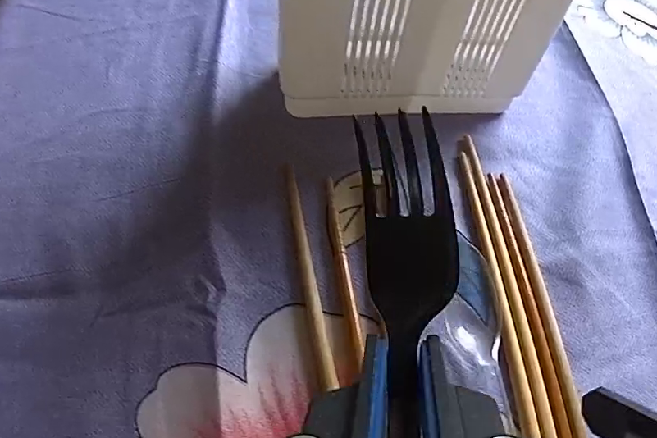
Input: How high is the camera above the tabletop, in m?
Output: The camera is at 0.204 m.
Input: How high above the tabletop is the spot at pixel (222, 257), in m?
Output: It's 0.000 m up.
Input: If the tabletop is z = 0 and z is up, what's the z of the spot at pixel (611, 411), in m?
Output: Its height is 0.073 m.
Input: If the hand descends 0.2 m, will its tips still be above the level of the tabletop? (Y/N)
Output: N.
